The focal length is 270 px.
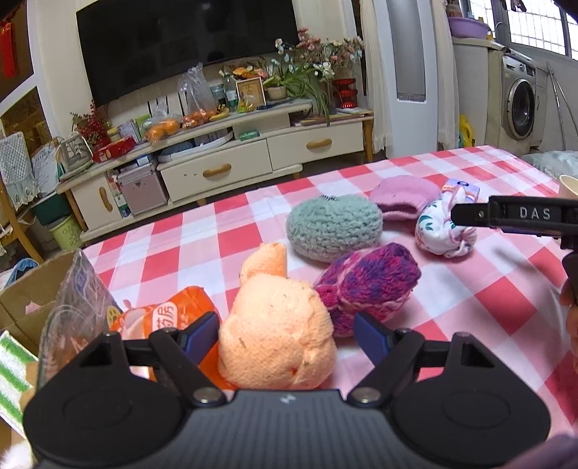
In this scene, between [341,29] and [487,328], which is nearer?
[487,328]

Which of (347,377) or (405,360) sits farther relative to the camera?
(347,377)

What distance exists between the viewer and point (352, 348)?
19.1cm

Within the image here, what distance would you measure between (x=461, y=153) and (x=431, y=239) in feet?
1.270

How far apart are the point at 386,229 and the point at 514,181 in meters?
0.326

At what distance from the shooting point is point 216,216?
1.240 feet

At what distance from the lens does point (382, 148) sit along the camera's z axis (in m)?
1.340

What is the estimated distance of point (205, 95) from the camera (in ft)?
3.512

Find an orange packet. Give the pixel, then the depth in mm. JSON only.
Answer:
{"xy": [163, 318], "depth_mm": 144}

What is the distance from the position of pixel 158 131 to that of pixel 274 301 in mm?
1197

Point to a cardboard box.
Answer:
(27,299)

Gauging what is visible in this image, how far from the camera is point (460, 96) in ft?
4.381

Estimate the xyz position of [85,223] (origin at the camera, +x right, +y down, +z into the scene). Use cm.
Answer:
(-108.9, -16.7, 114.4)

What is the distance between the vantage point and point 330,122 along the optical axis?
48.48 inches

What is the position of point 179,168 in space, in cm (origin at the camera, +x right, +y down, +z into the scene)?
(-50.2, -39.7, 113.8)

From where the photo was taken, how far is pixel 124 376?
0.060 meters

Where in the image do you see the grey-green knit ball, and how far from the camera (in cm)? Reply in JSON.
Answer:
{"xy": [334, 229], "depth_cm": 24.2}

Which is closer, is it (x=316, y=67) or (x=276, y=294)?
(x=276, y=294)

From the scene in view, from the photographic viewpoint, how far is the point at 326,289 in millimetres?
172

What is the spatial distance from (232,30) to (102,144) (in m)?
0.889
